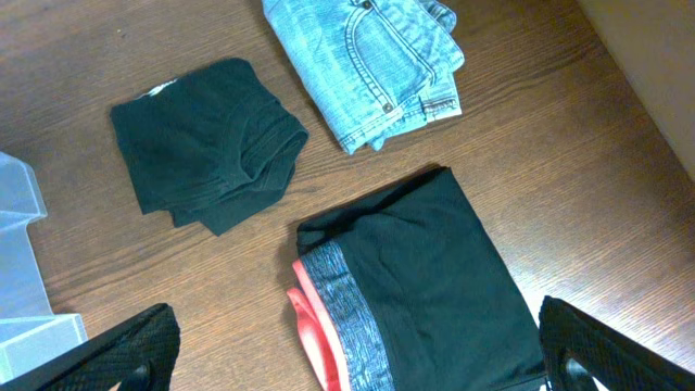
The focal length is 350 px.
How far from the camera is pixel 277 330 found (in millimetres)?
340

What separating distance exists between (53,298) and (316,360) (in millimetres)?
262

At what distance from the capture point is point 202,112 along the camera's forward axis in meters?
0.344

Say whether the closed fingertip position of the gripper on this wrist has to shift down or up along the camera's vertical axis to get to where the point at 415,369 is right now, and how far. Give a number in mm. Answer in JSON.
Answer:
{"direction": "down", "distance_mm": 118}

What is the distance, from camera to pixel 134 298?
13.41 inches

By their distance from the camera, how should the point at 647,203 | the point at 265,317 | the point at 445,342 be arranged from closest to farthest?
the point at 445,342, the point at 265,317, the point at 647,203

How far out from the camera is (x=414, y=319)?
1.043 ft

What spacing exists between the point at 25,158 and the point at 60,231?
0.089 metres

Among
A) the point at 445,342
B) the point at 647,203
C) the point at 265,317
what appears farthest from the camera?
the point at 647,203

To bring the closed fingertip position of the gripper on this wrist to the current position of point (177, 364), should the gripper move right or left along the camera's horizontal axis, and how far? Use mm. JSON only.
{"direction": "left", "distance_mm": 42}

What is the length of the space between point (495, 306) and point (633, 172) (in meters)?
0.222

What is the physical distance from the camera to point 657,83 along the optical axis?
38.0cm

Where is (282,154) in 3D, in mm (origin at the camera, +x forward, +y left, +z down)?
(349, 61, -39)

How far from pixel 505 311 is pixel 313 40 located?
322 millimetres

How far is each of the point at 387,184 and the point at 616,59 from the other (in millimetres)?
310

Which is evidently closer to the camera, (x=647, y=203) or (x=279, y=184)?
(x=279, y=184)

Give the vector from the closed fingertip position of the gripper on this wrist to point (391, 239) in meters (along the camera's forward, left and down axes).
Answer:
(0.242, -0.045, 0.008)

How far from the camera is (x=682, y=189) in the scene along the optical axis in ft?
1.249

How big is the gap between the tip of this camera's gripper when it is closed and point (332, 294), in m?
0.217

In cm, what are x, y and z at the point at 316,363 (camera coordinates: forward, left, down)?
(30.7, 2.4, 14.8)

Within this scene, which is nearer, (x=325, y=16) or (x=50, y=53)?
(x=325, y=16)

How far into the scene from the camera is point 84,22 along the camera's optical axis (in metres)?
0.391

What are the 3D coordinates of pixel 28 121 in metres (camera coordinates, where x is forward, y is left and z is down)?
(0.368, 0.332, -0.077)

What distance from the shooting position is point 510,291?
1.113ft

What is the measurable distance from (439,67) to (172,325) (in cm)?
32.8

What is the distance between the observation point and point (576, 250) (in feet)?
1.197

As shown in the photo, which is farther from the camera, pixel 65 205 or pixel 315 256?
pixel 65 205
